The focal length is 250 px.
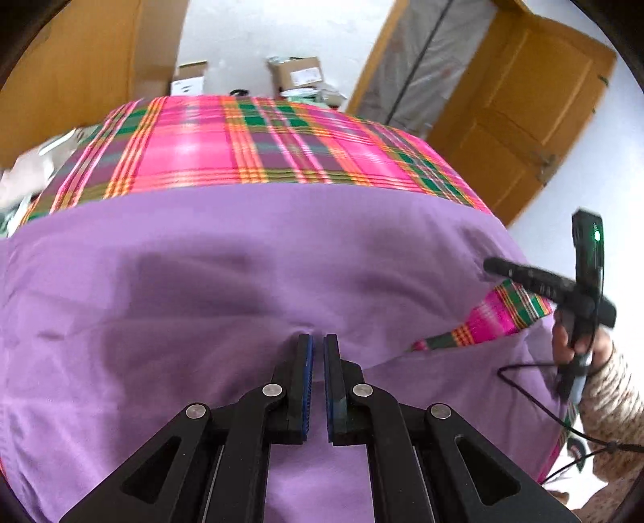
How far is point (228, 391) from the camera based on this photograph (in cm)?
10.4

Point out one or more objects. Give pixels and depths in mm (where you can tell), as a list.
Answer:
- purple garment (250, 281): 151 mm
- wooden door (519, 105)
- wooden cabinet (88, 64)

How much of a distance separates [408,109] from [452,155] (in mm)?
477

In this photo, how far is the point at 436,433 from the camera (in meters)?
0.052

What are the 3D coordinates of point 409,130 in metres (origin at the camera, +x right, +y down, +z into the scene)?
(0.703, -1.161, 1.637)

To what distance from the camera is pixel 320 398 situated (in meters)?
0.117

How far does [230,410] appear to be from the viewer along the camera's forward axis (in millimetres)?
67

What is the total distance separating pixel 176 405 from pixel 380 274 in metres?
0.166

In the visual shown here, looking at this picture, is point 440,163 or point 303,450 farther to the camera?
point 440,163

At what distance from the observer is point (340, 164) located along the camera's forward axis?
31.1cm

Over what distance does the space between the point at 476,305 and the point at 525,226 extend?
4.773 ft

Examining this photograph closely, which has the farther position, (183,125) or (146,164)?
(183,125)

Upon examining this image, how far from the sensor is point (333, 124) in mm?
414

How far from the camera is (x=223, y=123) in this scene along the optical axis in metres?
0.303

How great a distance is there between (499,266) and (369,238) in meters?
0.161

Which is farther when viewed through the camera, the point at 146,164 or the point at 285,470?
the point at 146,164

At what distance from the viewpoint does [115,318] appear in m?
0.103

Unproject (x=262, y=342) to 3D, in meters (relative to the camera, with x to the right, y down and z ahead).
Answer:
(-0.030, 0.034, 0.121)
